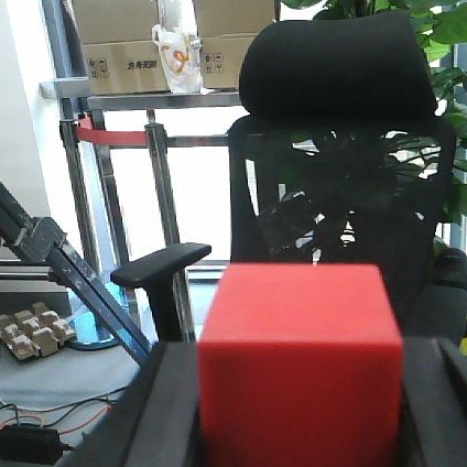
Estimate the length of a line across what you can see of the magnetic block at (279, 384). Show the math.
True span ≈ 3.0 cm
Endpoints: (199, 384), (401, 386)
Apparent span = √((401 - 199)² + (386 - 384)²) = 202 px
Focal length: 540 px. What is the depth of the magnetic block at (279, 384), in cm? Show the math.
Depth = focal length · true span / apparent span = 540 · 3.0 / 202 = 8.0 cm
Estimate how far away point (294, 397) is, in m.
0.080
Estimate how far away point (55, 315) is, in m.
2.170
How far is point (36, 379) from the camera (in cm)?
189.6
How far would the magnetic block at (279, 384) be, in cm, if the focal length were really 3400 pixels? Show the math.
Depth = focal length · true span / apparent span = 3400 · 3.0 / 202 = 50.5 cm
